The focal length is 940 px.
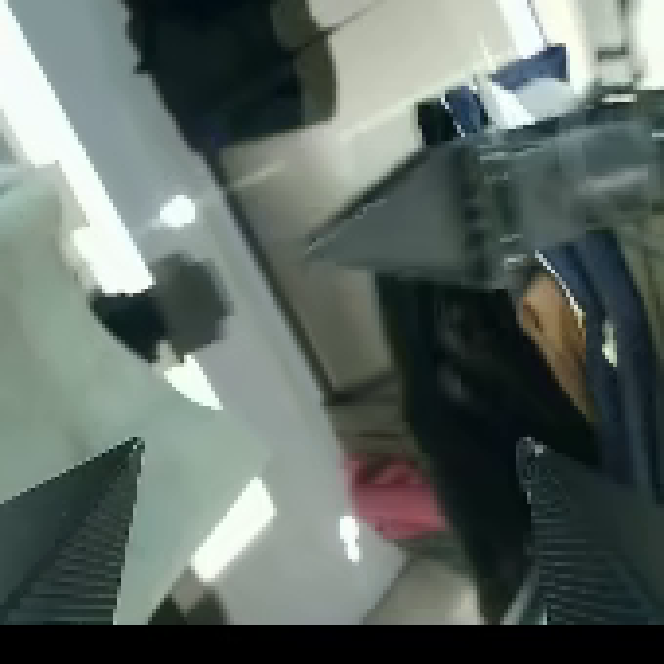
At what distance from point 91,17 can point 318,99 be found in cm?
16.1

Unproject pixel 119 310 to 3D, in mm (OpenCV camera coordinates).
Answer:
(-91, -9, 399)

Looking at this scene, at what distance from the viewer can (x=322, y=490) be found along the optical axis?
46.9 centimetres

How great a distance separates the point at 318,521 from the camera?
0.461m

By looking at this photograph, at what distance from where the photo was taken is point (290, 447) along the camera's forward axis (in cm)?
46.0

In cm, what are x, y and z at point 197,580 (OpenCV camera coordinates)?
(-5.6, 10.4, 39.3)

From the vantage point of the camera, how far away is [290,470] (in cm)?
45.6

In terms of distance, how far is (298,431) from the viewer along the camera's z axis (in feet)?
1.534

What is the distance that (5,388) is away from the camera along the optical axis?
341 mm

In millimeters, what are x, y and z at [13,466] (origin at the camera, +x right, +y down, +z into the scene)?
(-114, 48, 335)

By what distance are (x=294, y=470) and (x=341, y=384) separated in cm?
6.3

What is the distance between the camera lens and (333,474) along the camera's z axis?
478 mm

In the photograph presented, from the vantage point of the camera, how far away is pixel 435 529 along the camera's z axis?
1.727ft

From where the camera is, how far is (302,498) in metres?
0.457
